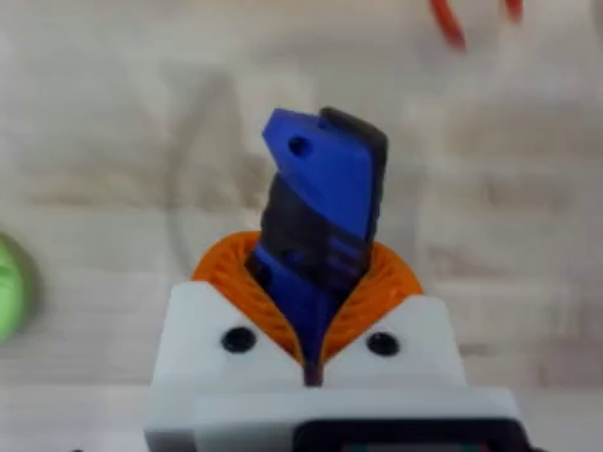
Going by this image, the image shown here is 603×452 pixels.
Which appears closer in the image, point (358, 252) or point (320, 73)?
point (358, 252)

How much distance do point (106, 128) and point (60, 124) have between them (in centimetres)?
3.0

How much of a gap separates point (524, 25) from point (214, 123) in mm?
232

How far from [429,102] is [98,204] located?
0.250m

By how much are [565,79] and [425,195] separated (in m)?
0.134

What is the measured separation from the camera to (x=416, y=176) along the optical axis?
34.7cm

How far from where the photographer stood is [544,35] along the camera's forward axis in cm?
33.1

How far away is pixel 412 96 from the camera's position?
0.332 meters

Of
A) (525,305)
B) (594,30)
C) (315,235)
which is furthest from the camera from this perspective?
(525,305)

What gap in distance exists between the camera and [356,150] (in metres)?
0.140

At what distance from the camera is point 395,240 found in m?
0.357

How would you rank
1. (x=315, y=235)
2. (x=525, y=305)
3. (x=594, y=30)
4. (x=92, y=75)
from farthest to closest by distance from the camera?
(x=525, y=305) > (x=594, y=30) > (x=92, y=75) > (x=315, y=235)

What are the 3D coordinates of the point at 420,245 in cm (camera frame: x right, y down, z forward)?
(9.3, 1.5, 35.9)

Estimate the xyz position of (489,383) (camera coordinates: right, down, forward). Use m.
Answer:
(0.158, 0.133, 0.389)

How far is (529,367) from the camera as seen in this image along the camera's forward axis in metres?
0.390

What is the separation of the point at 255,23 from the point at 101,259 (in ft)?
0.662

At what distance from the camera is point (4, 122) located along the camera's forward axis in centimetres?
31.0

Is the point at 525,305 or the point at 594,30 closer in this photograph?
the point at 594,30

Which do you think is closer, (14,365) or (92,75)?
(92,75)

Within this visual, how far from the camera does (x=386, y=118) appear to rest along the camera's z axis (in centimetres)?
33.4

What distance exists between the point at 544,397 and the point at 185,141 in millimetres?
364

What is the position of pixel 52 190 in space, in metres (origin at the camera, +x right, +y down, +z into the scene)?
(-0.176, -0.025, 0.324)

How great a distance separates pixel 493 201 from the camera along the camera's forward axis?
358 millimetres
